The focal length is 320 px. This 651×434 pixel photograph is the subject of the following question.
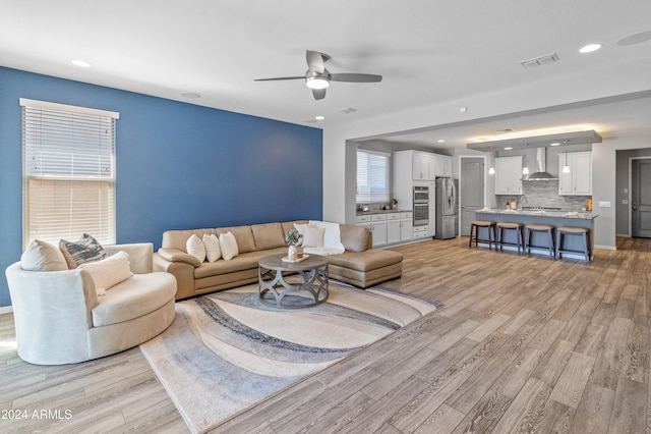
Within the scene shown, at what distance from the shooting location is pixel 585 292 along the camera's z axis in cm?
437

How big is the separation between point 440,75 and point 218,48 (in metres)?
2.50

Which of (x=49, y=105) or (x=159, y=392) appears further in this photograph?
(x=49, y=105)

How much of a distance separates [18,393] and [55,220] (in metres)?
2.34

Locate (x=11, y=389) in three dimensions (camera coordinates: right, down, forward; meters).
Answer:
(-2.22, 1.22, 2.27)

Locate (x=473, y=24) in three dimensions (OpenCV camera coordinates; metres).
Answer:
(1.23, -1.60, 2.68)

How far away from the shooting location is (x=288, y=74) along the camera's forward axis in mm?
3855

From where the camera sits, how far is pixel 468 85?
412cm

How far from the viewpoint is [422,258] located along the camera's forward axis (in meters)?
6.70

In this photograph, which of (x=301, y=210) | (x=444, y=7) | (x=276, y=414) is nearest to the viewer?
(x=276, y=414)

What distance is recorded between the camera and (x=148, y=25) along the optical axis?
2.69 meters

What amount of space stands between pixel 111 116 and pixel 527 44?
4872 mm

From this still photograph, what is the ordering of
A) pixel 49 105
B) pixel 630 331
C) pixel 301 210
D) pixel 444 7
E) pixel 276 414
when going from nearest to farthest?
pixel 276 414
pixel 444 7
pixel 630 331
pixel 49 105
pixel 301 210

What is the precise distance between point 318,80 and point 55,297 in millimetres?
2929

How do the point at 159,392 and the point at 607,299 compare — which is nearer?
the point at 159,392

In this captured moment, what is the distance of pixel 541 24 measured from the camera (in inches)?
106

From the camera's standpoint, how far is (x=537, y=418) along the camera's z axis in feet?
6.46

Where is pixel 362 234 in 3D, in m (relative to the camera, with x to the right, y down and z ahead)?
(0.60, 0.29, 5.17)

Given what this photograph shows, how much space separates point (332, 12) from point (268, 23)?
56cm

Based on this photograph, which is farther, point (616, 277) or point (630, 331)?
point (616, 277)

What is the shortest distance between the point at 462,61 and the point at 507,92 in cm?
133

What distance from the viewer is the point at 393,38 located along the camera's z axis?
2.91 m

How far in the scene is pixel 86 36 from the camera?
9.41 ft
